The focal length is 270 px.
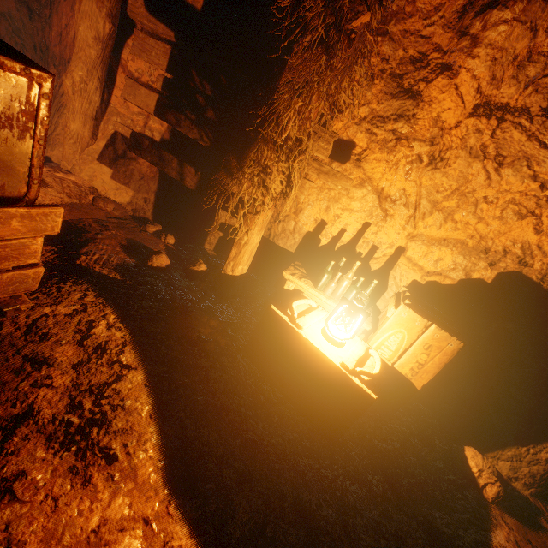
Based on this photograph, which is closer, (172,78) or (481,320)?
(481,320)

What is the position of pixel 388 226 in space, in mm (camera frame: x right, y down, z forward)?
(1319, -548, 3162)

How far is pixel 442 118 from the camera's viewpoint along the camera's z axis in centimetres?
239

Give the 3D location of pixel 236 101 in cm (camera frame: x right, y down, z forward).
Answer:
(-40, -184, 292)

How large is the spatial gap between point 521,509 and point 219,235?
4309mm

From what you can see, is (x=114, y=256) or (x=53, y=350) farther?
(x=114, y=256)

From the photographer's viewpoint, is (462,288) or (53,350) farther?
(462,288)

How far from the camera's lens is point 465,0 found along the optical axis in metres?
2.15

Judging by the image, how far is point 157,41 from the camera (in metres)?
3.06

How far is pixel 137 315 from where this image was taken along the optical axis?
222cm

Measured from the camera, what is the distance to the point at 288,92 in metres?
2.39

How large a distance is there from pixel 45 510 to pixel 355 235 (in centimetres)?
327

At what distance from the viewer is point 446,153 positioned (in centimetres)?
261

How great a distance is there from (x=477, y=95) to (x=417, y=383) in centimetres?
254

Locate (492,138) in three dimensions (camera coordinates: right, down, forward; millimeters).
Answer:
(1957, -1214, 2451)

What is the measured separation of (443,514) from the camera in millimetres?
2139

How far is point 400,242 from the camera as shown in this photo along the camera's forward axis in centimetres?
318

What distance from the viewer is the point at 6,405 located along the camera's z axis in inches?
56.9

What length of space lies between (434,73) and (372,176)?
0.93 meters

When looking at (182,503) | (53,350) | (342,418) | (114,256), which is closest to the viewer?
(182,503)

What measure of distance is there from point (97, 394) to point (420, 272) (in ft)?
10.5

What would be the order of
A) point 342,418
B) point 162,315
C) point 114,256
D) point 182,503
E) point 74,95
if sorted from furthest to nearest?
point 74,95, point 114,256, point 162,315, point 342,418, point 182,503

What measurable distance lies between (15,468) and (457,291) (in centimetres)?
373
